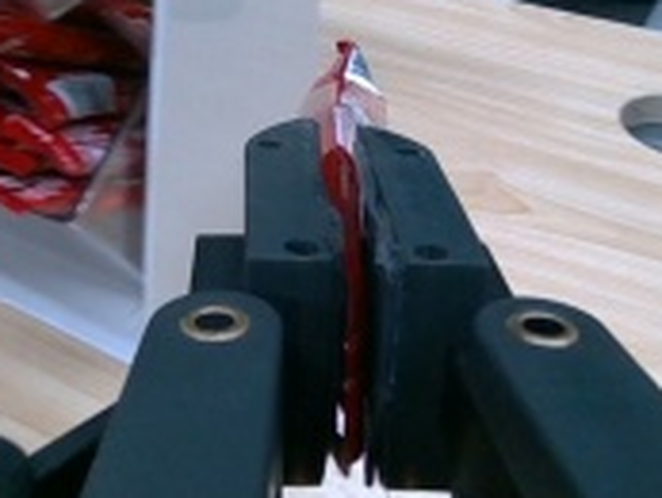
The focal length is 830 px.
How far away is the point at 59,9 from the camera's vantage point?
0.190 m

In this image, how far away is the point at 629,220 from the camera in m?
0.340

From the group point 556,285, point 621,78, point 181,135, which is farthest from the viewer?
point 621,78

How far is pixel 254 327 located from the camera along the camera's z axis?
7.3 cm

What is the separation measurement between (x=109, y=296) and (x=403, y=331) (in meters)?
0.237

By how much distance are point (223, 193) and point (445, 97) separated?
157mm

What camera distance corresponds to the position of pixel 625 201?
349 mm

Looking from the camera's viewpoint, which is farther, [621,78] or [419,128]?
[621,78]

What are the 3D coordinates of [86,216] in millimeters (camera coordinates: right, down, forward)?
(-68, -9, 225)

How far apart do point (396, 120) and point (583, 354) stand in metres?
0.323

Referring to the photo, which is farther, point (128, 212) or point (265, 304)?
point (128, 212)

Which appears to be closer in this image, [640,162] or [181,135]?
[181,135]

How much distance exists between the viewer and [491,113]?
0.392 meters

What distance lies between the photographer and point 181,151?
0.824 feet

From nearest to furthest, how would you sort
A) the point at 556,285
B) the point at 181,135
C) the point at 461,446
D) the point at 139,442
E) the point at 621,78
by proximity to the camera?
the point at 139,442 < the point at 461,446 < the point at 181,135 < the point at 556,285 < the point at 621,78

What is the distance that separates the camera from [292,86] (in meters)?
0.311

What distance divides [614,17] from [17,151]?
170.3cm

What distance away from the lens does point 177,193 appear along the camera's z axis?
0.258m

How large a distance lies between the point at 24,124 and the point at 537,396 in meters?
0.186

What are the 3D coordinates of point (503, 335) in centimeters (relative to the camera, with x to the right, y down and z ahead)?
(1.5, 0.7, 7.4)

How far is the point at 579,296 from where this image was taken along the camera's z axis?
310 millimetres

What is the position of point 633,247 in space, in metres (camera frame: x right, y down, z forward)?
(0.114, -0.002, 0.329)

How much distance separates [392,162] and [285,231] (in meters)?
0.020
